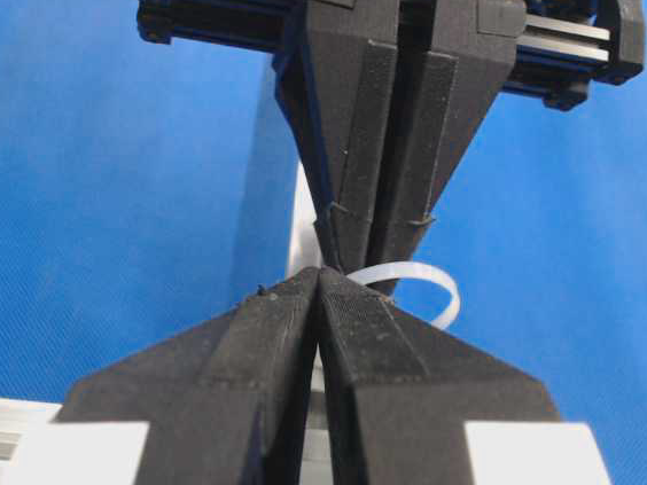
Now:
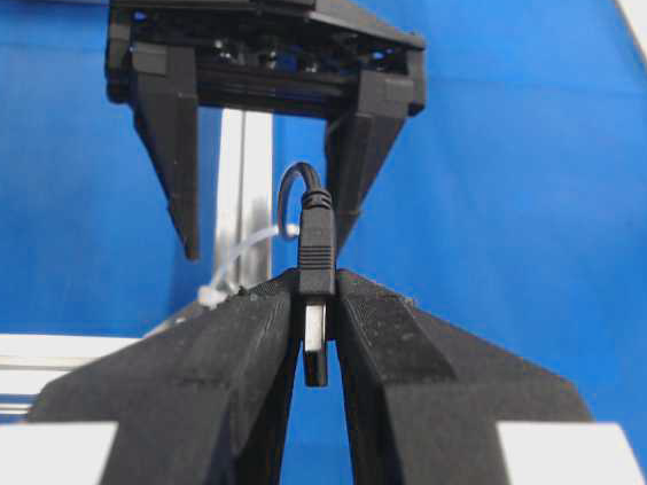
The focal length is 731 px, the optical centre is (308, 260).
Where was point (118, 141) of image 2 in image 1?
[165, 111]
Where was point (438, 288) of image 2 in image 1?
[611, 344]
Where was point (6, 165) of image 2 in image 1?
[13, 138]
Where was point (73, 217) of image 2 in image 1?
[95, 213]
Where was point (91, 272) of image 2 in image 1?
[110, 294]
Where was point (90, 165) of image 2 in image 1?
[124, 142]
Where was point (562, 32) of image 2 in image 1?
out of view
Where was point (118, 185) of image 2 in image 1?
[160, 171]
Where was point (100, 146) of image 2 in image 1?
[140, 117]
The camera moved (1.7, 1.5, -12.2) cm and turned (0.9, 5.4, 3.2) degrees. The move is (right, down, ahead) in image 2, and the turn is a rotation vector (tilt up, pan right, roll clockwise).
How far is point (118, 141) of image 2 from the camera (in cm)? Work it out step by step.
Same point in image 1: (165, 111)
Lens distortion: small
Corrected for the turn = (165, 111) rotated by (-0.9, -5.4, -3.2) degrees = (84, 130)
Disparity in x = 84 - 118 = -34 px
Pixels from centre = 84 - 308 = -224 px
Depth = (focal length · move right - pixels from centre · move ahead) / disparity = (731 · 1.7 - (-224) · (-12.2)) / (-34) = (1242.7 - 2732.8) / (-34) = -1490.1 / (-34) = 43.8 cm
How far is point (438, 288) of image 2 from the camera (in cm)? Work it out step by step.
Same point in image 1: (611, 344)
Lens distortion: small
Corrected for the turn = (611, 344) rotated by (-0.9, -5.4, -3.2) degrees = (538, 338)
Disparity in x = 538 - 438 = 100 px
Pixels from centre = 538 - 308 = 230 px
Depth = (focal length · move right - pixels from centre · move ahead) / disparity = (731 · 1.7 - 230 · (-12.2)) / 100 = (1242.7 - (-2806)) / 100 = 4048.7 / 100 = 40.5 cm
